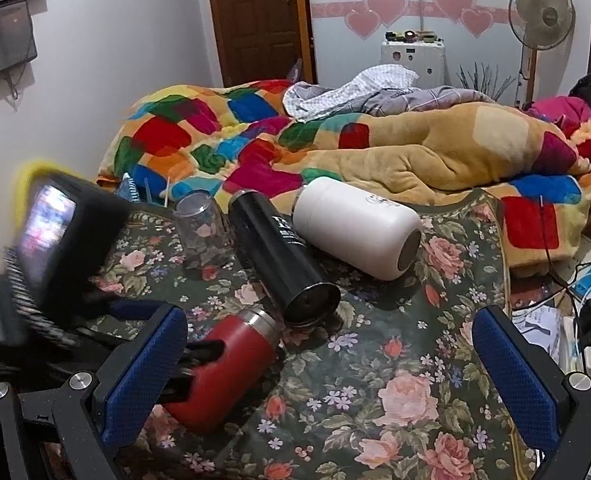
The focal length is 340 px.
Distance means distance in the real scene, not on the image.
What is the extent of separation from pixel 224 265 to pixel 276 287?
0.428 feet

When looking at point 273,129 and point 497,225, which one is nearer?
point 497,225

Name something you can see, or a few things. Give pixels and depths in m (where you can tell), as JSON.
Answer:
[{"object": "white flask", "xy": [357, 235], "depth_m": 0.348}, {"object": "cup", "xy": [227, 362]}]

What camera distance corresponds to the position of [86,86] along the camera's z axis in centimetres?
145.3

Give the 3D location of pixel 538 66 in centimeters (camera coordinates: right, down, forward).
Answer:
(156.6, -110.9, 157.4)

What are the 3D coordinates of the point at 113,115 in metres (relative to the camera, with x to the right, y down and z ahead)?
(-1.094, -0.705, 1.708)

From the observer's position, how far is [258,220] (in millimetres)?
401

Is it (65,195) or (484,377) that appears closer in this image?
(65,195)

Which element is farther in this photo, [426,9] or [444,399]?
[426,9]

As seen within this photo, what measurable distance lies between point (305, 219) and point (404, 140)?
1.535 feet

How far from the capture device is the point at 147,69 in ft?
6.418

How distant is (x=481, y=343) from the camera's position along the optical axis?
10.4cm

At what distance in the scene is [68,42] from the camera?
1.234m

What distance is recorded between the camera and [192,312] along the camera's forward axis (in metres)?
0.389

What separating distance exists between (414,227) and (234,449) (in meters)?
0.278

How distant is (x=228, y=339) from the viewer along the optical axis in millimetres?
283

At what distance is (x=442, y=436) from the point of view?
24.3 centimetres

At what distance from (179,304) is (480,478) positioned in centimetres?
38.2
